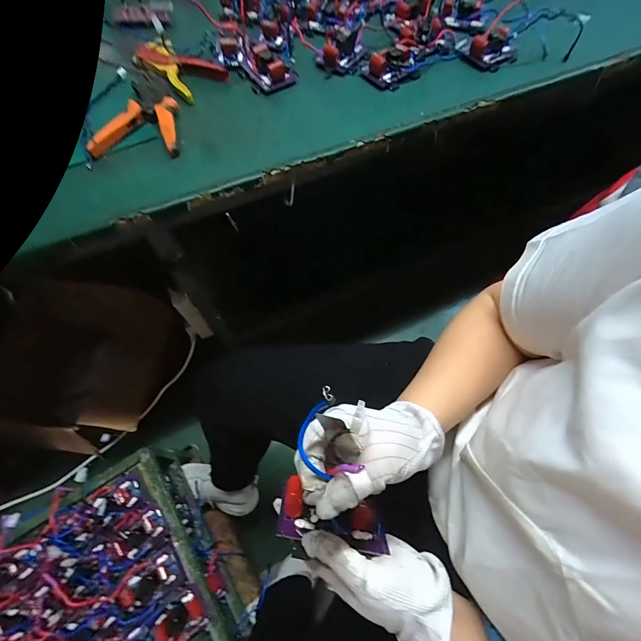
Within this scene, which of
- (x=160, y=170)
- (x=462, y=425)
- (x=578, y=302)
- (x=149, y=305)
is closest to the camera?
(x=578, y=302)

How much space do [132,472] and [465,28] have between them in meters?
1.083

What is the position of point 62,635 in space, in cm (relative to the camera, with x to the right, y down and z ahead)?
(-40.6, 49.7, 50.9)

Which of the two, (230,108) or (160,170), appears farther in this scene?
(230,108)

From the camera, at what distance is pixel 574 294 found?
241 mm

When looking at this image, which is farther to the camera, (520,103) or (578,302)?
(520,103)

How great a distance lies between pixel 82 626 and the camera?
517 millimetres

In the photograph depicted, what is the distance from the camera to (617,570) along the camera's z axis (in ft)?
0.536

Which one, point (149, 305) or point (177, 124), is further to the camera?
point (149, 305)

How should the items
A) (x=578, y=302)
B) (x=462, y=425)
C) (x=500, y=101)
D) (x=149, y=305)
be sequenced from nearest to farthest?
1. (x=578, y=302)
2. (x=462, y=425)
3. (x=500, y=101)
4. (x=149, y=305)

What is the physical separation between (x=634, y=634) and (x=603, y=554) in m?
0.030

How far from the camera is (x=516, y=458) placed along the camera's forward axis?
0.709 ft

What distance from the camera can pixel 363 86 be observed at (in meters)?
0.565

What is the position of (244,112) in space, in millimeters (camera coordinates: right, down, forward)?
(-132, -364, 565)

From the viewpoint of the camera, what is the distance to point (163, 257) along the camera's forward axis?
0.544 m

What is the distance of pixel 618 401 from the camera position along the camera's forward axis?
0.170 m

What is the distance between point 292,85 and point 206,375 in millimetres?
532

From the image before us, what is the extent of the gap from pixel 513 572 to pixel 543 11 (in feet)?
2.613

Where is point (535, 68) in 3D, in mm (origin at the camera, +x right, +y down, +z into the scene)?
(406, -475, 610)

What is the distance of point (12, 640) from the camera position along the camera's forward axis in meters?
0.524

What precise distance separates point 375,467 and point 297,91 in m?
0.623

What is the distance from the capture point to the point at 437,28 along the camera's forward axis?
1.900 ft

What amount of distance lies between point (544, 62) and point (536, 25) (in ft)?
0.234
